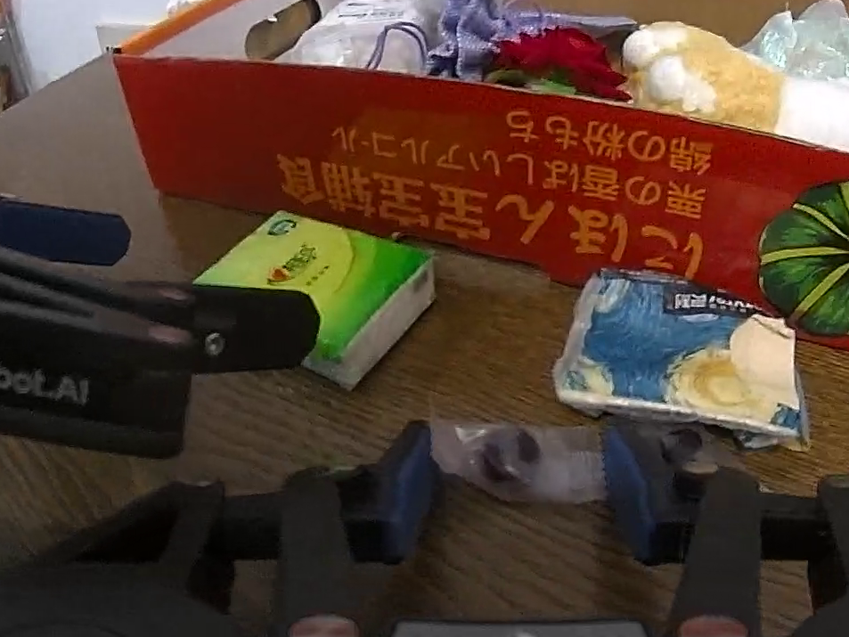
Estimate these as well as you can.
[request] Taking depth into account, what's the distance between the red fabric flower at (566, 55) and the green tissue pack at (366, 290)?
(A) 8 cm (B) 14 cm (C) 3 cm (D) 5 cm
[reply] B
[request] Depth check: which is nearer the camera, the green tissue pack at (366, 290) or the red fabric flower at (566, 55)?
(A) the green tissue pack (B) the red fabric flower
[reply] A
